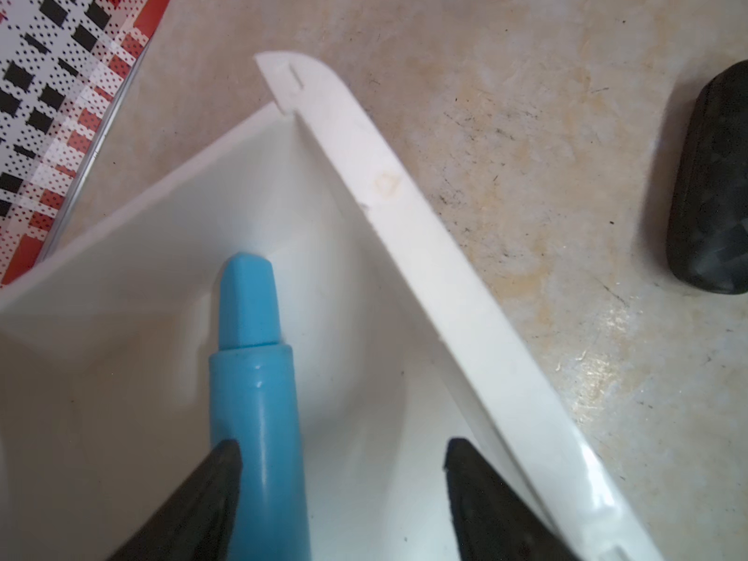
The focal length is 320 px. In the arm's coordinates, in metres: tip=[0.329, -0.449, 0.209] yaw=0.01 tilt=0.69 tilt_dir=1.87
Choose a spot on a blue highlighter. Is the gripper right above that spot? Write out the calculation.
Blue highlighter: pixel (254, 412)
Going straight down, the gripper lands at: (391, 379)
Gap right in the image ≈ -0.032 m
Gap up in the image ≈ 0.009 m (measured parallel to the ground, though from here the point appears below the landing spot)
Image right, in the arm's axes = (cos(yaw), sin(yaw)) = (cos(0.01), sin(0.01)) = (1.000, 0.010)
Image up, in the arm's axes = (-sin(yaw), cos(yaw)) = (-0.010, 1.000)
Move = gap right × image right + gap up × image up = -0.032 × (1.000, 0.010) + 0.009 × (-0.010, 1.000) = (-0.032, 0.009) m
New position = tip + move = (0.329, -0.449) + (-0.032, 0.009) = (0.297, -0.440) m
Distance to move = √((-0.032)² + 0.009²) = 0.033 m
Lined up (within 0.02 m)? 0.033 ≥ 0.02, so no
